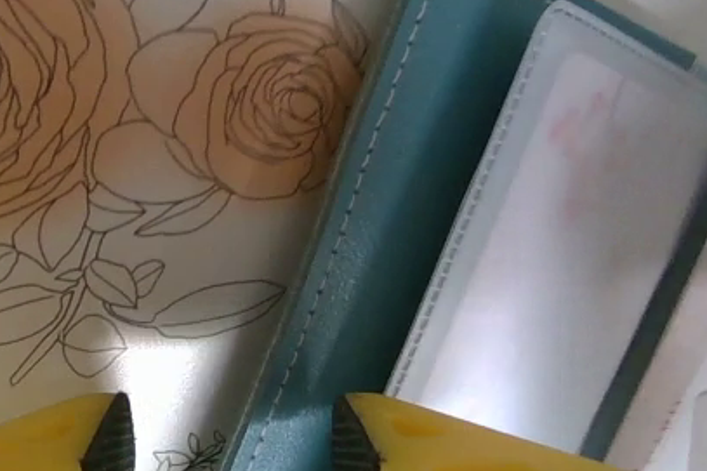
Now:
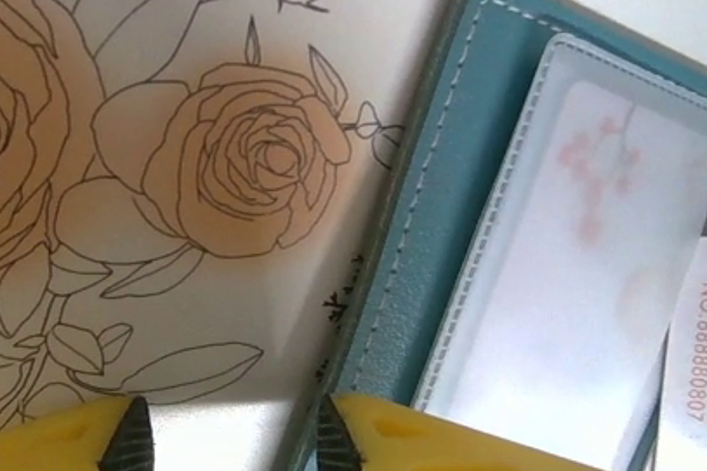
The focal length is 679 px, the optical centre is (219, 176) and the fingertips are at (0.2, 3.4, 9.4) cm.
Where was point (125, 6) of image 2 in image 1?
out of view
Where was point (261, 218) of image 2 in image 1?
[285, 161]
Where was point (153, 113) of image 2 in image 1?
[184, 61]
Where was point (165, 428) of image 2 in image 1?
[194, 362]
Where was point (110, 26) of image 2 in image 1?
out of view
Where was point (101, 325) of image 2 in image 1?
[135, 261]
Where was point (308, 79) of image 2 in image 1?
[330, 28]
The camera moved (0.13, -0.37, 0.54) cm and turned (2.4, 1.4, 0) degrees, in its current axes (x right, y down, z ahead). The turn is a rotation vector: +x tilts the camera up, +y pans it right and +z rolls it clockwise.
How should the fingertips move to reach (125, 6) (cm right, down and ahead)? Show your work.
Match in image 1: out of view, so can't triangulate
Depth ≈ 7.8 cm
Right of the camera = (x - centre x) * depth / focal length = (125 - 219) * 7.8 / 679 = -1.1 cm
Down from the camera = (y - centre y) * depth / focal length = (6 - 176) * 7.8 / 679 = -2.0 cm
From the fingertips = (right, down, depth) - fingertips = (-1.1, -2.0, 7.8) - (0.2, 3.4, 9.4) = (-1.3, -5.4, -1.6) cm
Would the fingertips close on that exact spot? no
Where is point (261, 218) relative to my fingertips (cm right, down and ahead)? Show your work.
Match in image 1: (285, 161)
Lens distortion: small
Corrected for the turn = (285, 161) rotated by (-2.4, -1.4, 0) degrees = (268, 189)
Shift in y = 189 - 218 = -29 px
Pixels from centre = 189 - 176 = 13 px
Depth = (focal length * move down - pixels from centre * move ahead) / shift = (679 * (-0.37) - 13 * 0.54) / (-29) = (-251.23 - 7.02) / (-29) = -258.25 / (-29) = 8.9 cm
Right of the camera = (x - centre x) * depth / focal length = (261 - 219) * 8.9 / 679 = 0.6 cm
Down from the camera = (y - centre y) * depth / focal length = (218 - 176) * 8.9 / 679 = 0.6 cm
From the fingertips = (right, down, depth) - fingertips = (0.6, 0.6, 8.9) - (0.2, 3.4, 9.4) = (0.4, -2.8, -0.5) cm
Would the fingertips close on that exact spot? no
